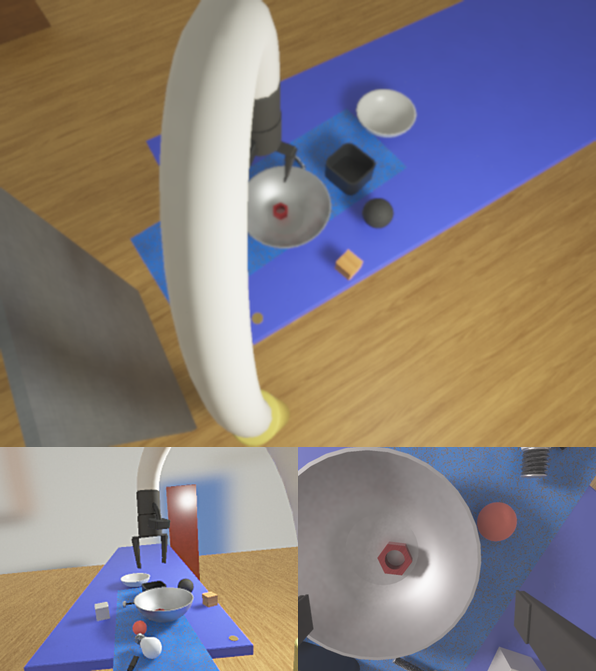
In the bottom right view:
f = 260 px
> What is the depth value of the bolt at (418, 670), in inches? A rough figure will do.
Approx. 12 inches.
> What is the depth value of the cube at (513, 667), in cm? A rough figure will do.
Approx. 29 centimeters.
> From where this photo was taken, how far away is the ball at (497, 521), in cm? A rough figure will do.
Approx. 26 centimeters.
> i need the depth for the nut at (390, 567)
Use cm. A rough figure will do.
Approx. 28 centimeters.
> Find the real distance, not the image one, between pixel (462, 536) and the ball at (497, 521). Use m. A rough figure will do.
Approx. 0.04 meters.
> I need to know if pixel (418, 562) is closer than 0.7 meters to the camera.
Yes.
